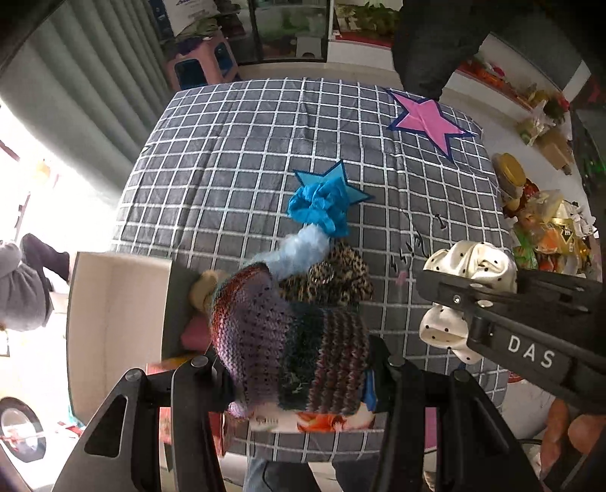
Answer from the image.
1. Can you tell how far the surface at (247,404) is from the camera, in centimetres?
6.8
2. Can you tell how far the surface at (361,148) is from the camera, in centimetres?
29.1
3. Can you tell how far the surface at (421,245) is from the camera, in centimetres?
25.6
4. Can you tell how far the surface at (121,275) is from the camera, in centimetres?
26.6
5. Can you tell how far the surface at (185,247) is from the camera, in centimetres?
28.2
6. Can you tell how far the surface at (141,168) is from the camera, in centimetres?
32.0
